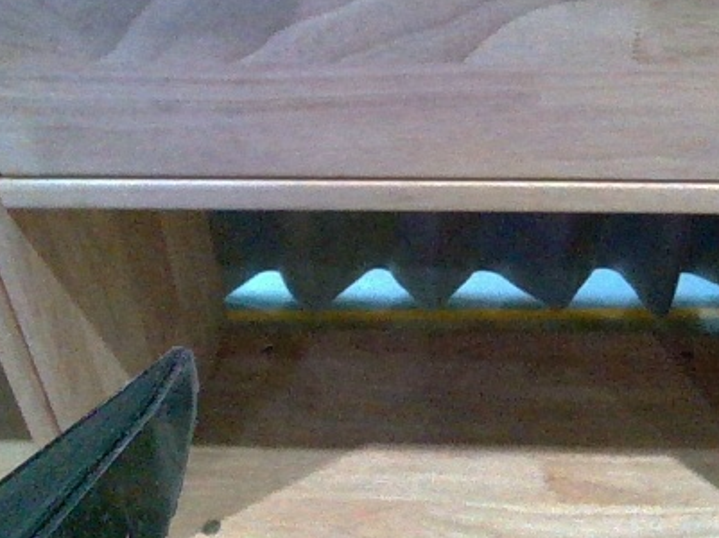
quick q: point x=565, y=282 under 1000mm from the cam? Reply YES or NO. YES
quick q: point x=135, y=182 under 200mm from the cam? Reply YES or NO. NO
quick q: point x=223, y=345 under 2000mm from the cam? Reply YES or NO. YES
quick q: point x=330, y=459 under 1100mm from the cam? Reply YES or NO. YES
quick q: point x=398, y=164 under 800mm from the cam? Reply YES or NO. YES
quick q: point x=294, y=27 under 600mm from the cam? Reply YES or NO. YES
